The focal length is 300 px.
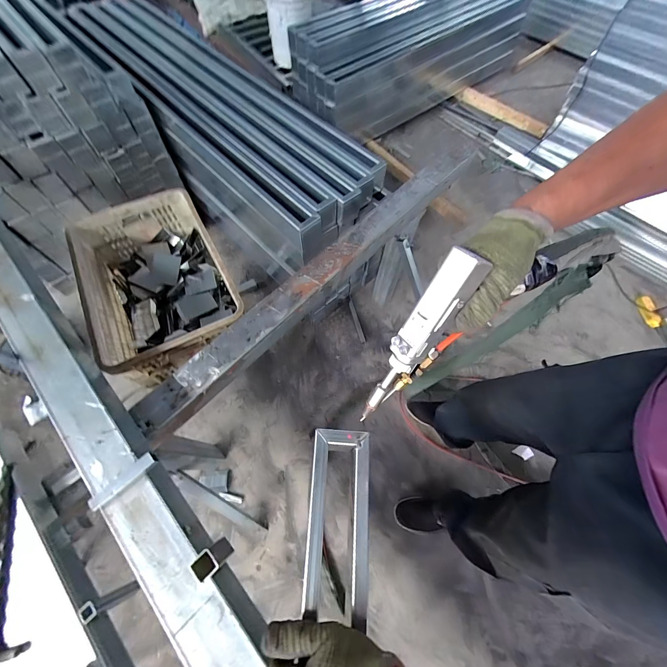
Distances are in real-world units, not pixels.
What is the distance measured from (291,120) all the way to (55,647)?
138.2cm

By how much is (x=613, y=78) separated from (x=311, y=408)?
7.363 ft

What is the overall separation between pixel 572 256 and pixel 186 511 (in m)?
0.70

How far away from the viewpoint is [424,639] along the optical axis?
95.1 cm

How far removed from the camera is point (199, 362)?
688mm

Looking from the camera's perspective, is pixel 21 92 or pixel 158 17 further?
pixel 158 17

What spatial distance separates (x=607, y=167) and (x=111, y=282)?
1.12 metres

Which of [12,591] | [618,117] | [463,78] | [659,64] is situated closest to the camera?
[12,591]

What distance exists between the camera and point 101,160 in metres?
1.09

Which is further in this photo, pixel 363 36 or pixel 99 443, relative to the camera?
pixel 363 36

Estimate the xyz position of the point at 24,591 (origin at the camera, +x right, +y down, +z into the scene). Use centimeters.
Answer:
(-48.0, 40.0, 46.6)

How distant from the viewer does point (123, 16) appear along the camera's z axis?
123.2 cm

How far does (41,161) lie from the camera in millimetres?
1001

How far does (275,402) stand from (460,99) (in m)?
2.54

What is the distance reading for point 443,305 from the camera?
31.3 cm

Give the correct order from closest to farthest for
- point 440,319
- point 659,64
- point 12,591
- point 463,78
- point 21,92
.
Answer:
point 440,319 < point 12,591 < point 21,92 < point 659,64 < point 463,78

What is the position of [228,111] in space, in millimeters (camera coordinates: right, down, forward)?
(-378, -800, 1080)

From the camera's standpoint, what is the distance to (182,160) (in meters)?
1.29

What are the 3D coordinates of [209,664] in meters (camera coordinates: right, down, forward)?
(-0.164, 0.437, 0.396)

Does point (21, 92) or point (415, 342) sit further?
point (21, 92)

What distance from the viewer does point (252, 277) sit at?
149.2 cm

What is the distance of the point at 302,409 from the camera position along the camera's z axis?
50.04 inches

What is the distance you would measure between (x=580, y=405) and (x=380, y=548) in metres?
0.90
